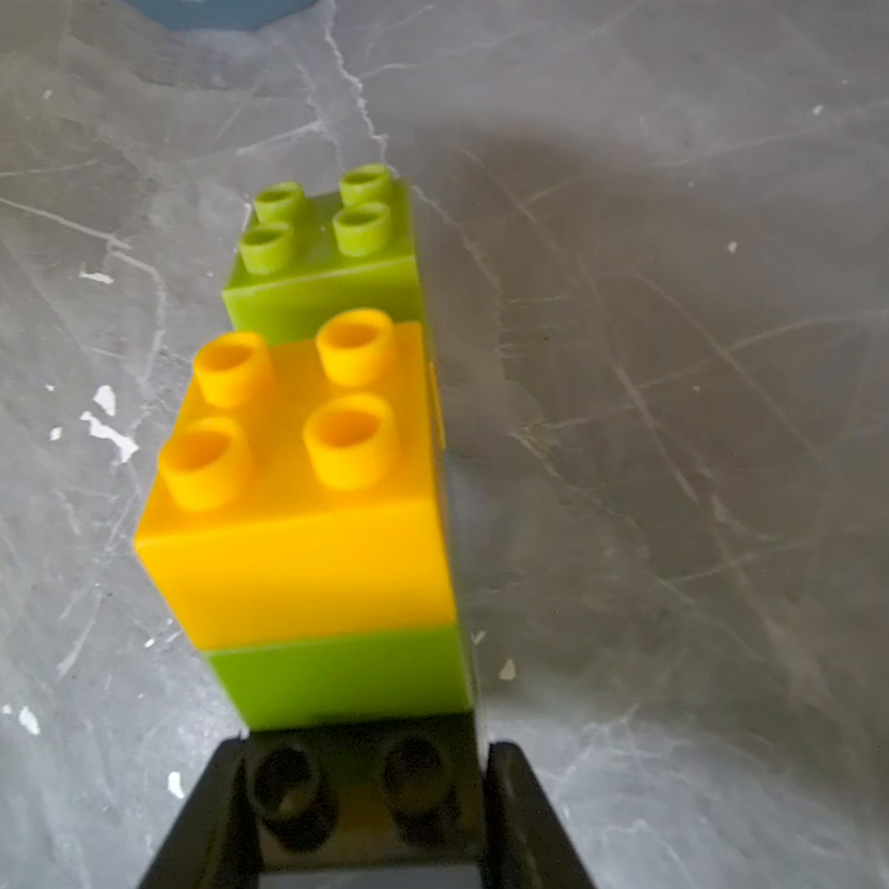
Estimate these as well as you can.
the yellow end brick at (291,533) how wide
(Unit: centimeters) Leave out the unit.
3.3
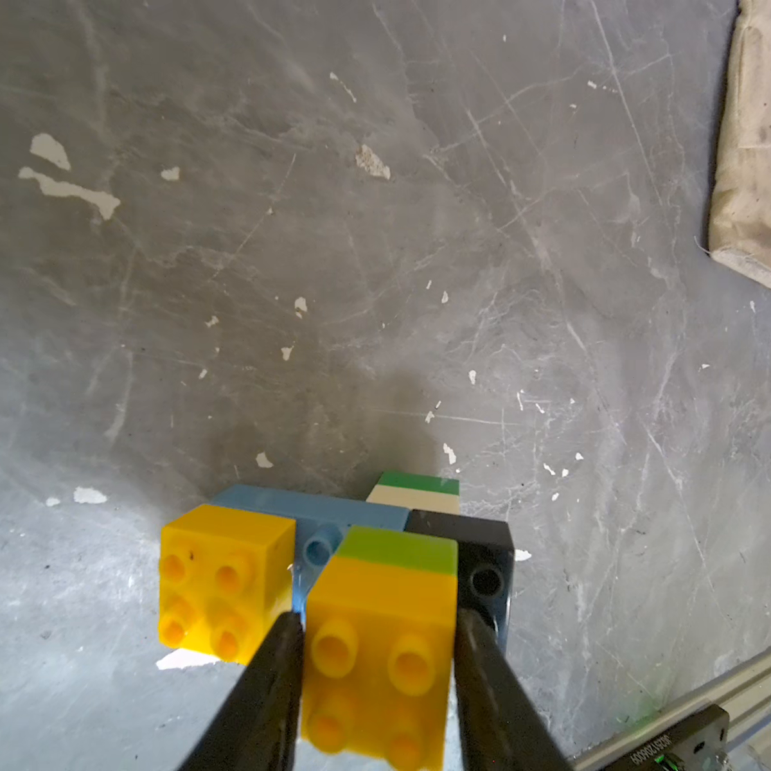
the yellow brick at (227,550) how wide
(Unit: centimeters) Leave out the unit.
3.4
